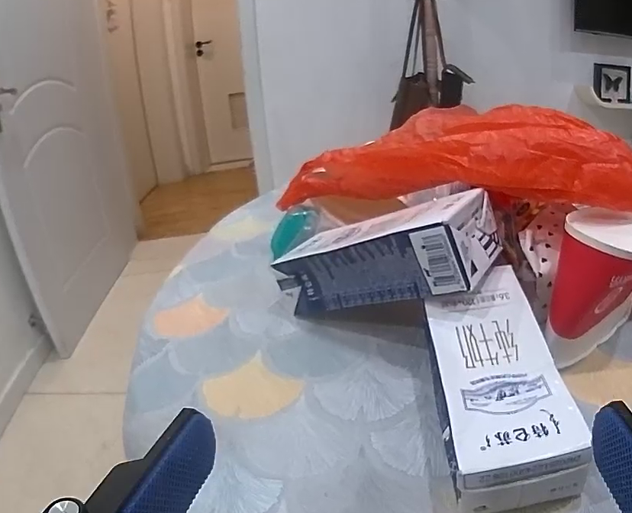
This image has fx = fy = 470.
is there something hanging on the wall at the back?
yes, a brown bag
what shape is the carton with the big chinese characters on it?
it's a long rectangular box.
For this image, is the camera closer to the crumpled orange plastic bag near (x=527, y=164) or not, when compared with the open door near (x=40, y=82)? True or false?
true
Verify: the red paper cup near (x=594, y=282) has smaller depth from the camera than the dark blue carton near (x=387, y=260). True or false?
true
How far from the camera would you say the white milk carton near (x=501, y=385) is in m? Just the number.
0.19
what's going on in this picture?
a gripper is reaching toward a table with two blue and white cartons, a red and white cup and a crumpled red-orange plastic bag, with doors and a hallway in the background.
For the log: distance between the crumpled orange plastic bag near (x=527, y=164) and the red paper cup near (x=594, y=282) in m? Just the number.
0.07
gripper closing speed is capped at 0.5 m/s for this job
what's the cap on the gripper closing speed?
it's capped at 0.5 m/s.
